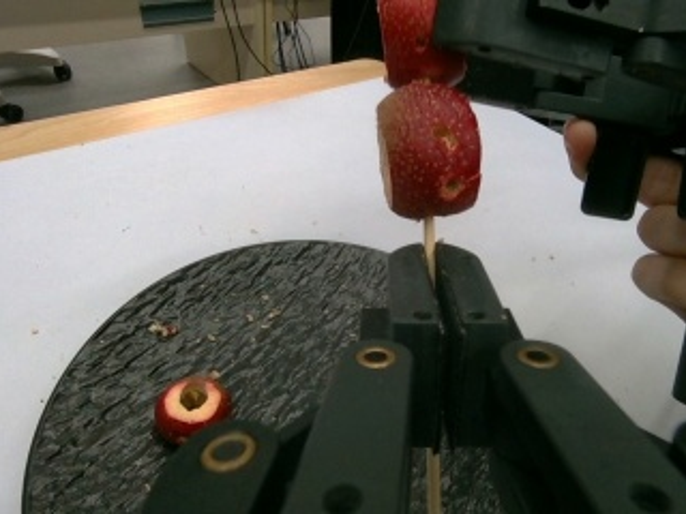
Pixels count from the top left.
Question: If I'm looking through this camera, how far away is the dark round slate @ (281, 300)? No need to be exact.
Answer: Looks like 257 mm.

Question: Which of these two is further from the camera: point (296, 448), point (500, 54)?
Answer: Looks like point (500, 54).

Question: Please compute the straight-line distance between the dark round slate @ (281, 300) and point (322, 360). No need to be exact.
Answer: roughly 43 mm

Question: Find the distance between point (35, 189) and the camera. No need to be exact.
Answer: 330 mm.

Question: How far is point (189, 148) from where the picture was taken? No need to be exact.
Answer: Around 384 mm.

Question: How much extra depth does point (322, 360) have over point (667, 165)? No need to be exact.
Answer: Something like 90 mm.

